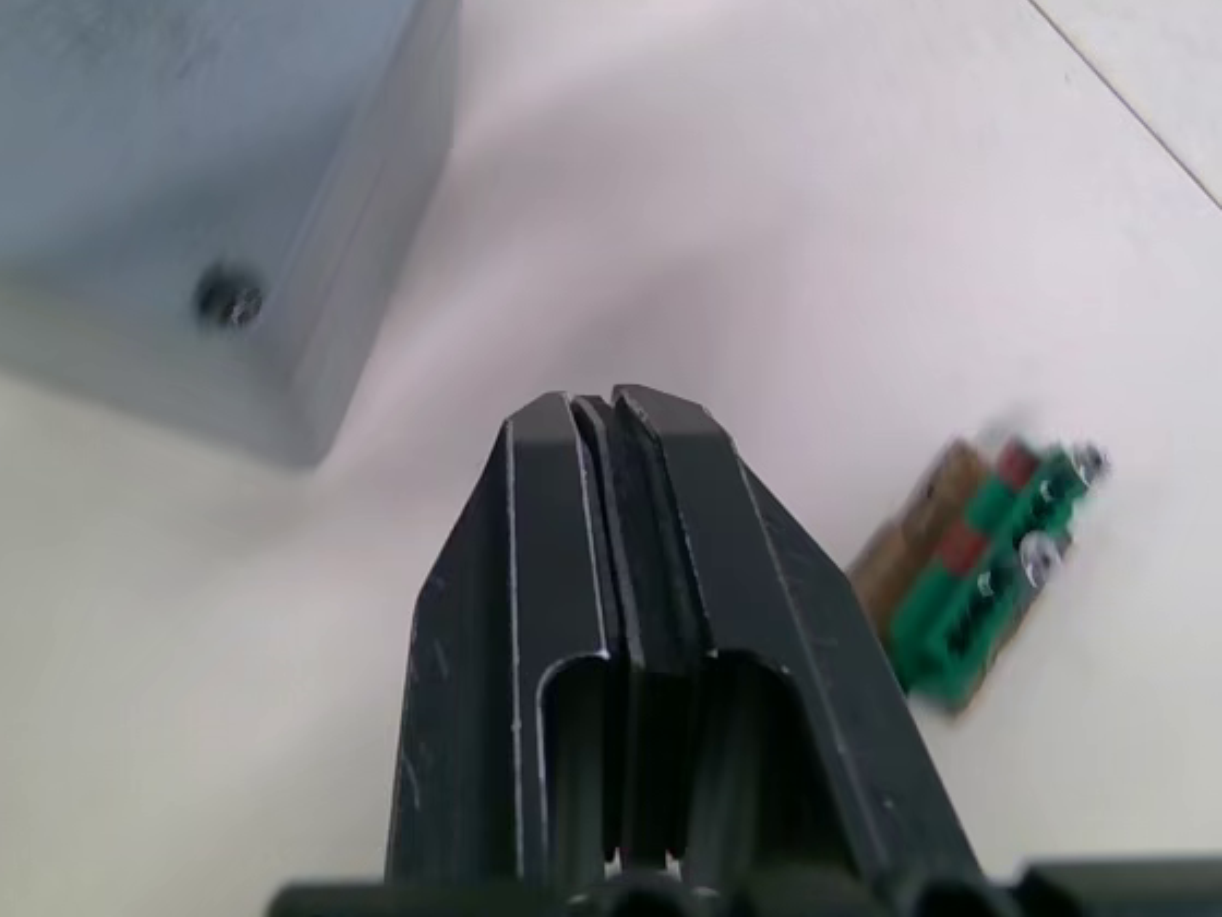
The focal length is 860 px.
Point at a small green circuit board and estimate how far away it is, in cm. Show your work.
Position in the image: (996, 557)
Endpoints: (945, 533), (1037, 592)
Size in the image = sqrt((1037 - 945)^2 + (592 - 533)^2) = 109 px
True size: about 1.7 cm
Depth = focal length * true size / size in the image = 860 * 1.7 / 109 = 13.4 cm
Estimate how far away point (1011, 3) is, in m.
0.195
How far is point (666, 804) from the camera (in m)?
0.064
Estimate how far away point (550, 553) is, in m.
0.064
